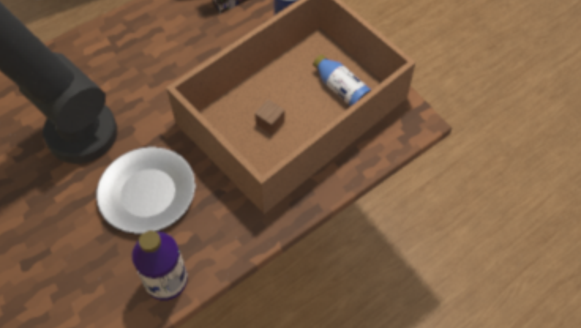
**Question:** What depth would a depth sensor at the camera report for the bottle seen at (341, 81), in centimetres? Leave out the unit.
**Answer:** 139

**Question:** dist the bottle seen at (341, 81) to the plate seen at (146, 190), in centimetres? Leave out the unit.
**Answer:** 42

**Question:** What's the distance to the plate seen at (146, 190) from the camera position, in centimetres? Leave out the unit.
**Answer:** 134

